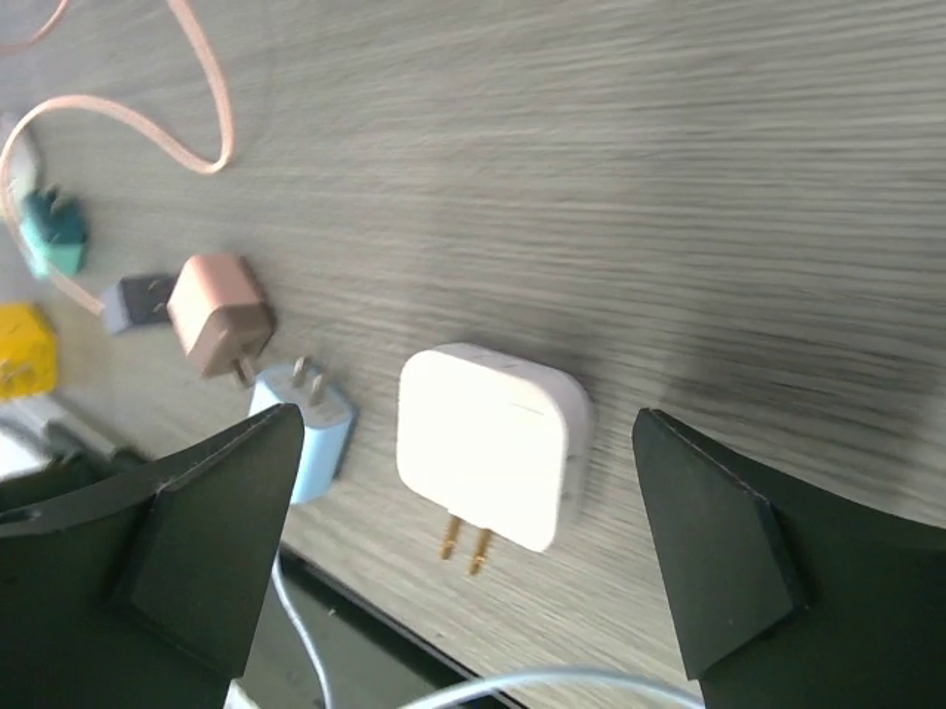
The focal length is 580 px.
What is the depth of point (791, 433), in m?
0.139
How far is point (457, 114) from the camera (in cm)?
18.5
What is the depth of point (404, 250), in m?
0.210
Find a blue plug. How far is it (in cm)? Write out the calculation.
Pixel: (300, 384)
Endpoints: (281, 365), (333, 478)
Apparent size = √((333 − 281)² + (478 − 365)²) = 124 px
Real size ≈ 5.4 cm
Distance = focal length × real size ÷ apparent size = 580 × 5.4 ÷ 124 = 25.3 cm
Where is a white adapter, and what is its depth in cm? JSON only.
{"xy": [494, 424], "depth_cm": 17.5}
